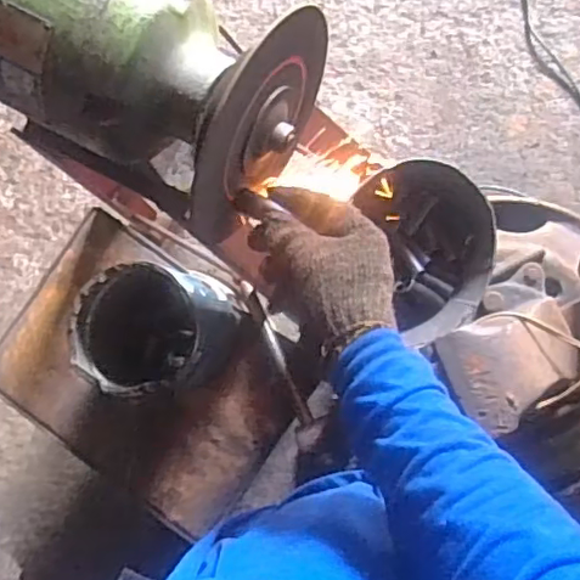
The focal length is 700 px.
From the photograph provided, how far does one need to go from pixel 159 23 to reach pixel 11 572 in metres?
0.380

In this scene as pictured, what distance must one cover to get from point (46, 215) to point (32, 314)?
439 mm

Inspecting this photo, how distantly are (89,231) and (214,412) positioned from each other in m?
0.350

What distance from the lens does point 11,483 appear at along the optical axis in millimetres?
1497

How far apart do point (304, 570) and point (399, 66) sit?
46.51 inches

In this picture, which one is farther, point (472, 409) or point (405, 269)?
point (405, 269)

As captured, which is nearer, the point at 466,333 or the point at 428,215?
the point at 466,333

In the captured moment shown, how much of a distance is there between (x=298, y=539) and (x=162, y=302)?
0.590 meters

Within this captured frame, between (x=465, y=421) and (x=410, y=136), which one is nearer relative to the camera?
(x=465, y=421)

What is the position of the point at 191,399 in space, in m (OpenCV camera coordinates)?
(-0.149, 0.167, 1.099)

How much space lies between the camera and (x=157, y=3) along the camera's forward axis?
1.714 ft

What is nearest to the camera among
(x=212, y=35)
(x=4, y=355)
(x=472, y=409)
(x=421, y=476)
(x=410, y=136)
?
(x=421, y=476)

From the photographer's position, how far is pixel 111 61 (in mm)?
518

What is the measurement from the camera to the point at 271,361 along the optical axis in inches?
42.62

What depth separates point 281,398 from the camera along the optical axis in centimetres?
108.4

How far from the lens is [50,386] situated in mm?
1120

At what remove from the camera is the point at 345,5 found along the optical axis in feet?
4.860

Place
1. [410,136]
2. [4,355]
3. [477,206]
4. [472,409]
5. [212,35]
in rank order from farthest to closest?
[410,136] > [4,355] > [477,206] > [472,409] > [212,35]

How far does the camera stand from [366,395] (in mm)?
478

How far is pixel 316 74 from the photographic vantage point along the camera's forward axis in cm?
62.3

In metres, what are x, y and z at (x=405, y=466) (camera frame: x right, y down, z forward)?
(0.074, 0.113, 0.448)

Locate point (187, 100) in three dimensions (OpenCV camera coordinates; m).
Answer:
(-0.080, -0.150, 0.557)

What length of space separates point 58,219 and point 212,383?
2.082 feet
